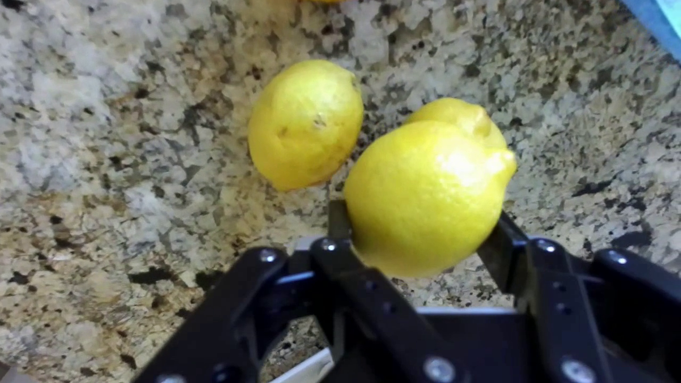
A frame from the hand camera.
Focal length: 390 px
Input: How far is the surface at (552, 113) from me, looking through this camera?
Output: 9.7 inches
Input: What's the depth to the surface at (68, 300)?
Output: 11.1 inches
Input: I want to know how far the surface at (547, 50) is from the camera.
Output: 9.0 inches
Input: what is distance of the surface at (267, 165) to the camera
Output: 7.6 inches
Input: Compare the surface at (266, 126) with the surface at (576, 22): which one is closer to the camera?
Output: The surface at (266, 126)
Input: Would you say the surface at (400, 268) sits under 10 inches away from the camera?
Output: Yes
